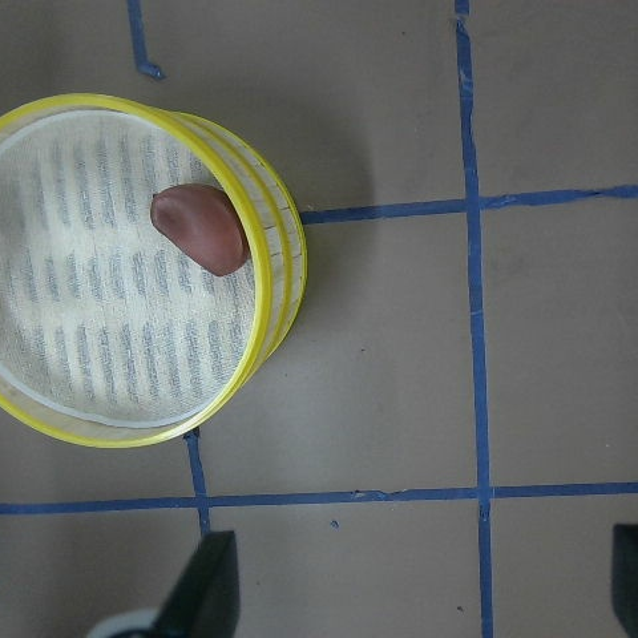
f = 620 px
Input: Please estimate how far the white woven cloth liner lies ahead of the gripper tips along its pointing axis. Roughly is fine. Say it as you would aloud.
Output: twenty-six centimetres
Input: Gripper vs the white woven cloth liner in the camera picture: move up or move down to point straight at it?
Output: up
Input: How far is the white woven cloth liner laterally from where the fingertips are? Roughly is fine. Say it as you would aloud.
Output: left: twenty-one centimetres
